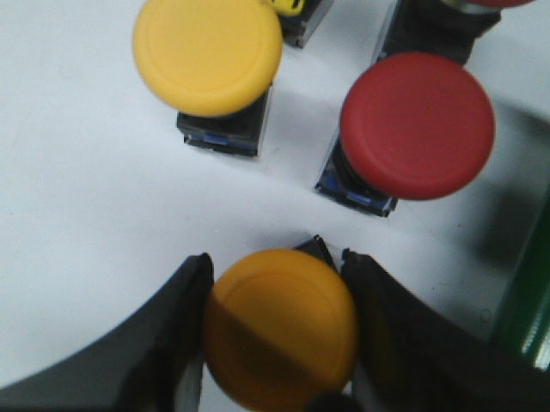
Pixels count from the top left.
[request] Tell me the width of the red button near (417, 120) in the real world. [centimetres] Reply in plain English.
[reply] Probably around 3.8 centimeters.
